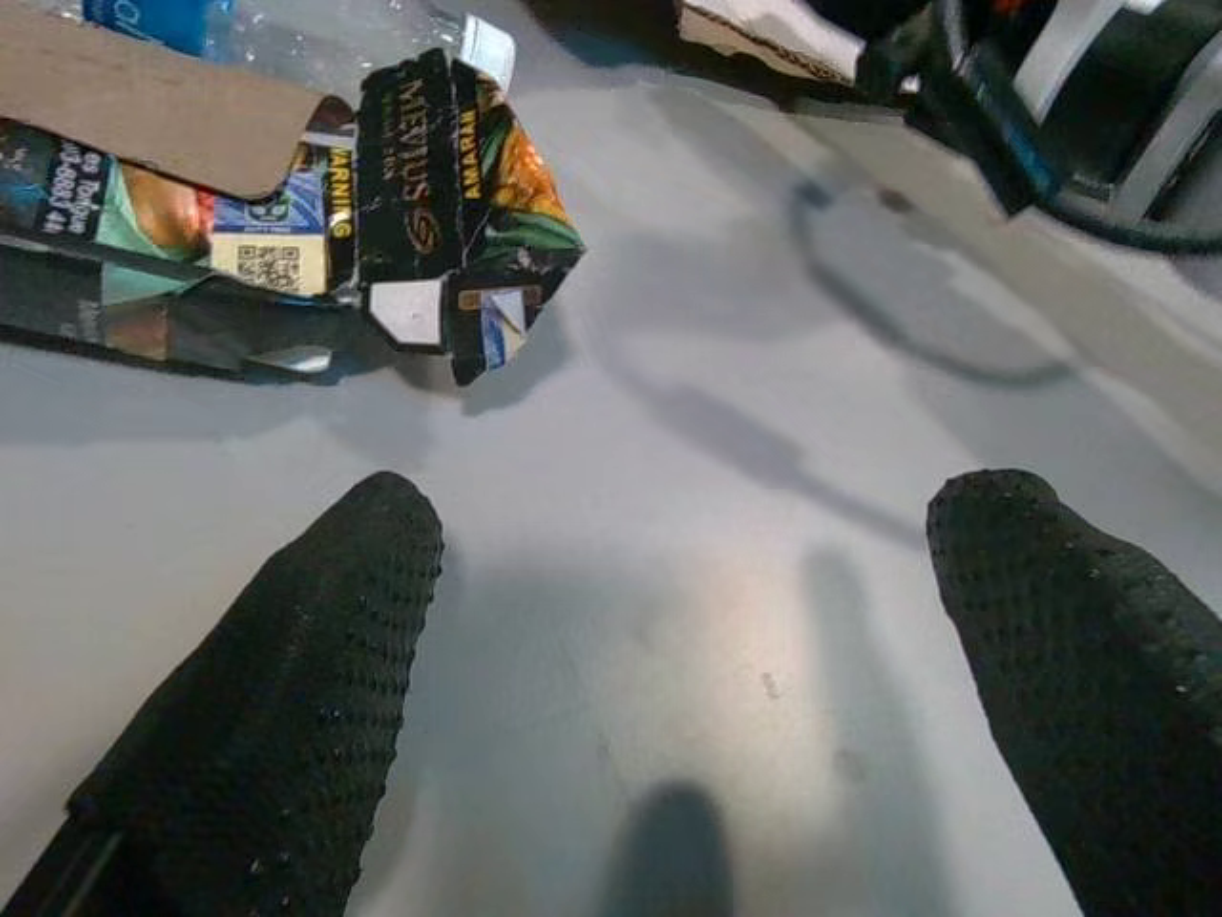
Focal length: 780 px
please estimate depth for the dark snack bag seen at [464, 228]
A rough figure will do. Along the camera's viewing axis, the dark snack bag seen at [464, 228] is 0.14 m out.
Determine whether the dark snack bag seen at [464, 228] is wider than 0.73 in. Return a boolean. True
